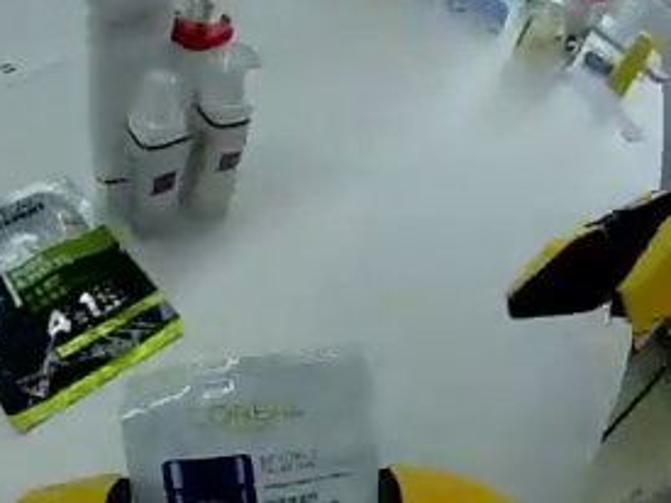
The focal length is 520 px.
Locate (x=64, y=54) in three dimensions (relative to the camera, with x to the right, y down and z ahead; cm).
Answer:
(-25.6, -19.3, 42.3)

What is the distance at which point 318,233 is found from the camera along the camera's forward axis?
0.373 meters

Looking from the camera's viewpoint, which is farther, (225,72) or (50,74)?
(50,74)

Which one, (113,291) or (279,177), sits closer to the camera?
(113,291)

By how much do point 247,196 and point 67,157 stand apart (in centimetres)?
14.1

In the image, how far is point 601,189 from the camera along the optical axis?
1.873ft

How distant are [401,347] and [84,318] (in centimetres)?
19.7

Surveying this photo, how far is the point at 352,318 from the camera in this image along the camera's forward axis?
333 millimetres

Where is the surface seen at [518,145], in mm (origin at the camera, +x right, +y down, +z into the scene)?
(215, -119, 562)

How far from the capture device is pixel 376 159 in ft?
1.482

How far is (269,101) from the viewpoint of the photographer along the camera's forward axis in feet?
1.516

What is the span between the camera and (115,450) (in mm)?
231

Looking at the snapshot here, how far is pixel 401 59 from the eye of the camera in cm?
61.0

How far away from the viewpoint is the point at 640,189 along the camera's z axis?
0.615 meters

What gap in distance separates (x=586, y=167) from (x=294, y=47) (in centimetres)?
38.7

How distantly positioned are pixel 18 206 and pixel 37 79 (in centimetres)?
16.5

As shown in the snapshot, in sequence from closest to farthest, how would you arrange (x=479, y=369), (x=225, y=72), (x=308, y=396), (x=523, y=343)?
1. (x=308, y=396)
2. (x=225, y=72)
3. (x=479, y=369)
4. (x=523, y=343)

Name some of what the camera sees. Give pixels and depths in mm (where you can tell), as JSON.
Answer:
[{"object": "red-collared pump bottle", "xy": [203, 35], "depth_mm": 271}, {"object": "pale packet", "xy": [250, 472]}, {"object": "dark green packet", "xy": [47, 299], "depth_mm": 265}]
